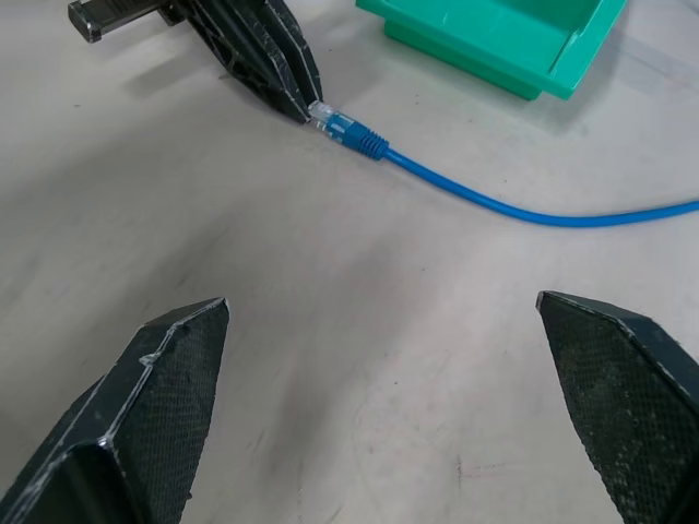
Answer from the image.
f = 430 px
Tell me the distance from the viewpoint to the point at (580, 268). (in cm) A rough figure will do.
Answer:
18 cm.
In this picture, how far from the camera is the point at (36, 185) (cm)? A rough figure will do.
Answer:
17 cm.
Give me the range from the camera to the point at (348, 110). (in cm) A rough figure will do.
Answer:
21 cm.
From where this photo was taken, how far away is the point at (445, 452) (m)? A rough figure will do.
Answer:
0.14 m.
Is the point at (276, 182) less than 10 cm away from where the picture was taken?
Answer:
No.
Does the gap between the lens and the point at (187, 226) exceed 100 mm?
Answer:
Yes.
